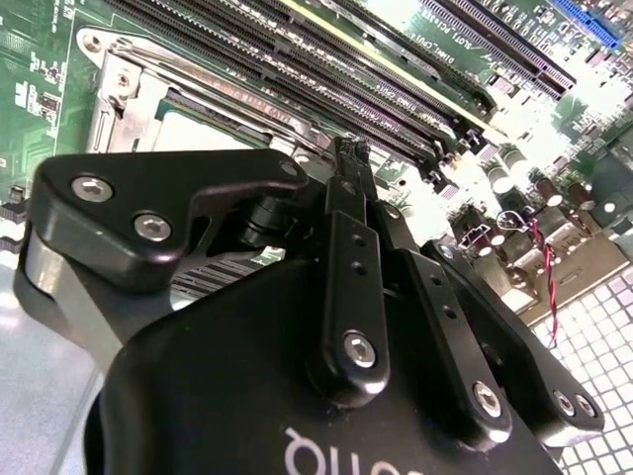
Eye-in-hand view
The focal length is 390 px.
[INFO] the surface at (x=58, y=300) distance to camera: 8 centimeters
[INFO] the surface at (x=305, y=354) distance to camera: 7 centimeters
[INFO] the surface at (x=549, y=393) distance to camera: 9 centimeters
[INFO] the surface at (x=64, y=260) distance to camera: 7 centimeters
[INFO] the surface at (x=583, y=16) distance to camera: 12 centimeters
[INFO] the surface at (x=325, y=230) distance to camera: 10 centimeters
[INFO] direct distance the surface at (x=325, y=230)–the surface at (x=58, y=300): 6 centimeters
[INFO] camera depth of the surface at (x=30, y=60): 13 centimeters
